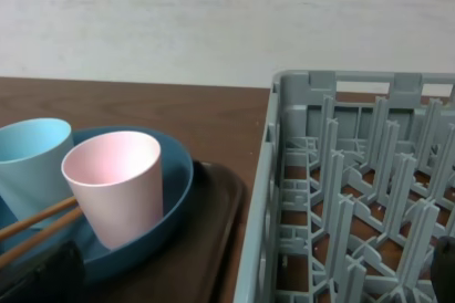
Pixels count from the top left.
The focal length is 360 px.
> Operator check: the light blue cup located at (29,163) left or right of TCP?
left
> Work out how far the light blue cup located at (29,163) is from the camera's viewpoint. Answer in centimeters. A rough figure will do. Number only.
28
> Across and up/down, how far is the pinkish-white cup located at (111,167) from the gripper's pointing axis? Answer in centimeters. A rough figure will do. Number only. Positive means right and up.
(-12, -8)
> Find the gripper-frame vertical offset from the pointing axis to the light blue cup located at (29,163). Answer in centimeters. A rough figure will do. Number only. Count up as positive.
-6
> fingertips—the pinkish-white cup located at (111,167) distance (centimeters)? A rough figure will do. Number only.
25
